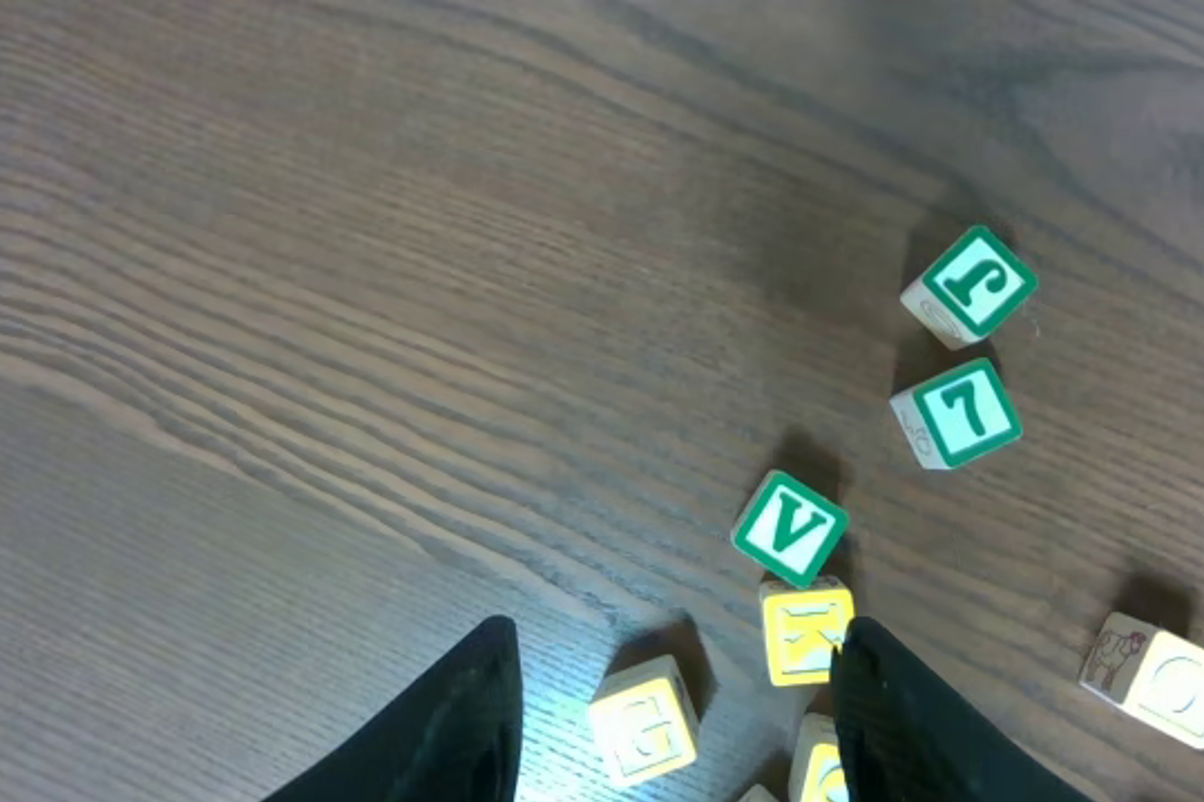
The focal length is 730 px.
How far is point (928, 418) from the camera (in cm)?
24.8
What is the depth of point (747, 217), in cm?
28.9
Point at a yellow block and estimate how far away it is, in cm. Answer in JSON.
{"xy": [807, 633], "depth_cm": 24.4}
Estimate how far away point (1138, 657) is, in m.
0.24
